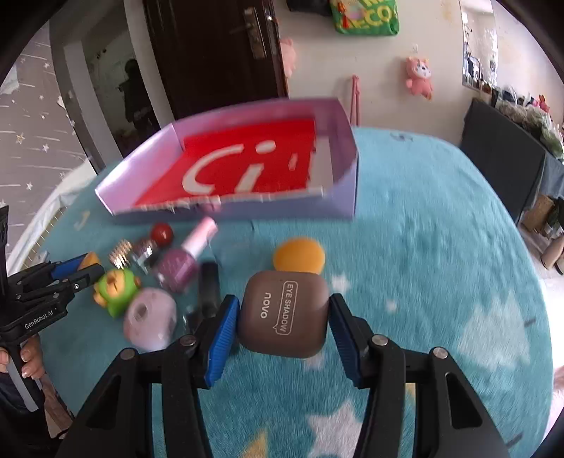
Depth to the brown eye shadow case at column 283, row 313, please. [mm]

106 mm

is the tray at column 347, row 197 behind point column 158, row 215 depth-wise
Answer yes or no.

no

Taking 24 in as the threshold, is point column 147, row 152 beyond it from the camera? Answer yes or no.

no

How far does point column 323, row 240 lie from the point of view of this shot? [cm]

18.2 cm

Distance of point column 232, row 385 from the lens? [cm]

11.5 cm

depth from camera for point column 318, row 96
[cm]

98.9 cm

